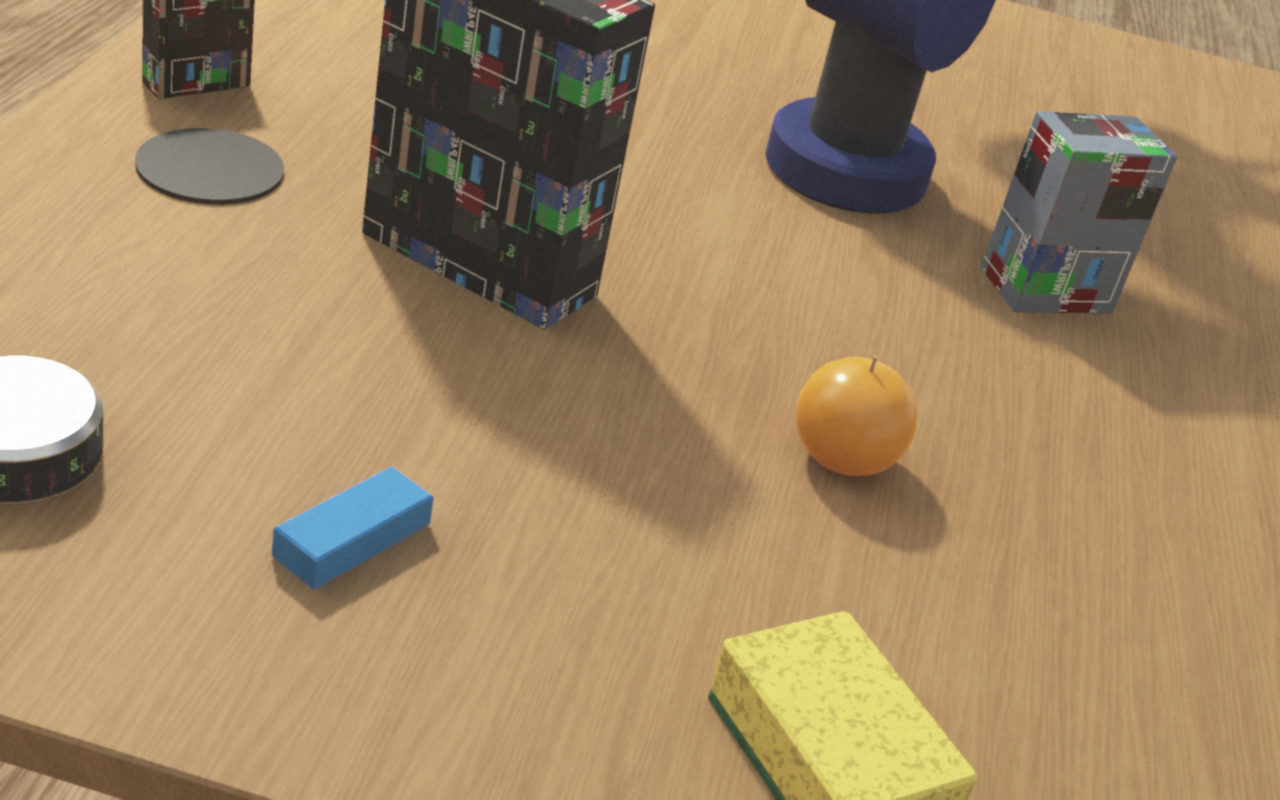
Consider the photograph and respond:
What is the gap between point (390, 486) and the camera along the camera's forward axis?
85.1 centimetres

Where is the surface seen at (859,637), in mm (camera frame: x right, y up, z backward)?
(105, -114, -795)

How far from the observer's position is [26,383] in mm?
842

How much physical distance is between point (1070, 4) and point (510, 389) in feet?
10.174

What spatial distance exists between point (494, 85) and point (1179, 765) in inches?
20.84

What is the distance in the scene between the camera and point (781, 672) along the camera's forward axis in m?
0.766

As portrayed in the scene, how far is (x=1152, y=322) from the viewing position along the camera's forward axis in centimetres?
118.2

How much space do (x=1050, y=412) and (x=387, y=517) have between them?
1.494 ft

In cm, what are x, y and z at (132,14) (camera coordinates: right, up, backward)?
(-87.1, 66.2, -284.3)

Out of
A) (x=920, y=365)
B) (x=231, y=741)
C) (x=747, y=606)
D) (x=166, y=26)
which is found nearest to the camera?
(x=231, y=741)

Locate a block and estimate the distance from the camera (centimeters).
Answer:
[351,527], 82.0 centimeters

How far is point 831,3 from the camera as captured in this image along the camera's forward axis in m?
1.187

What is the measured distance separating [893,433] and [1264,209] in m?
0.606

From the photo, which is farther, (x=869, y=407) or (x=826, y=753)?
(x=869, y=407)

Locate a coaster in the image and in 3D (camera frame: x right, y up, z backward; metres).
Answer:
(209, 166), at (-0.288, 0.156, -1.109)

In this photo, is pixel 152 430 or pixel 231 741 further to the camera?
pixel 152 430

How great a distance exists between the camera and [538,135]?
968mm

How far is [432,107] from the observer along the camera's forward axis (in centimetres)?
100.4

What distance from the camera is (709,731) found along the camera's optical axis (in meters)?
0.782
